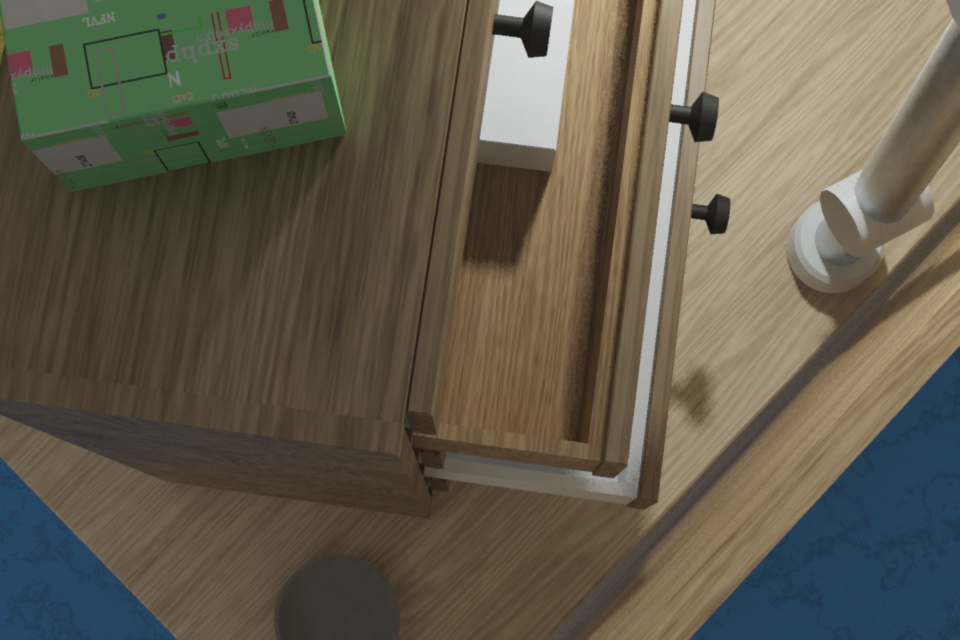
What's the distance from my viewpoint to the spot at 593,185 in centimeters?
83.6 cm
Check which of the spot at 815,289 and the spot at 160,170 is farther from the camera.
the spot at 815,289
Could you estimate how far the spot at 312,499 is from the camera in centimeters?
105.6 cm
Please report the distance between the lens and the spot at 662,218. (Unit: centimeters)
96.1 cm
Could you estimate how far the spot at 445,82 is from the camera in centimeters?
65.7 cm
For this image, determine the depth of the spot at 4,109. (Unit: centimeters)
65.3 cm
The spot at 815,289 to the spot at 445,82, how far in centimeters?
54.3 cm
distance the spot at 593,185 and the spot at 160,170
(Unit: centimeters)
28.1 cm
